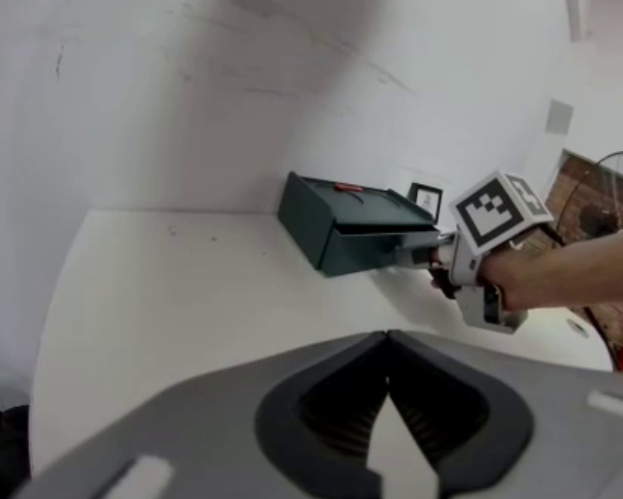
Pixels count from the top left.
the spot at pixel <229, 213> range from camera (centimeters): 35.0
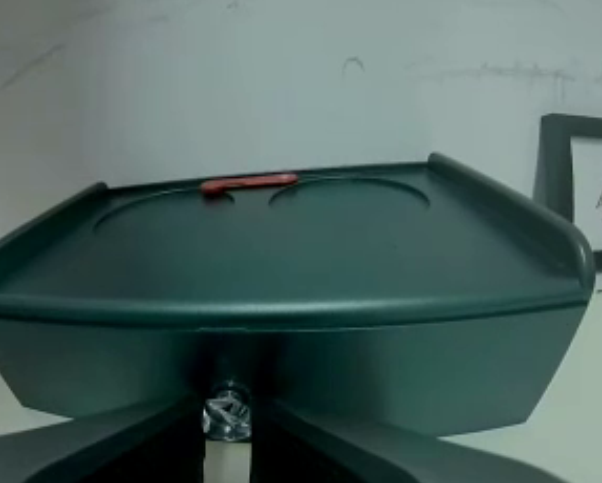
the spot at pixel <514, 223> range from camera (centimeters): 12.8
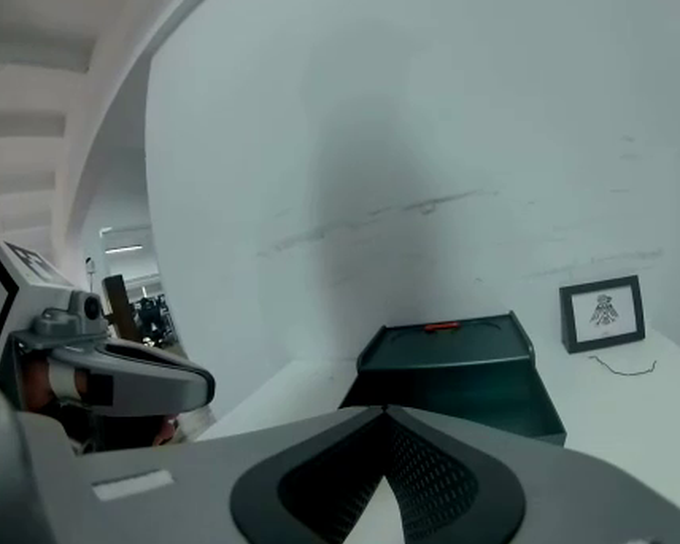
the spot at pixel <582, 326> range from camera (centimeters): 25.8
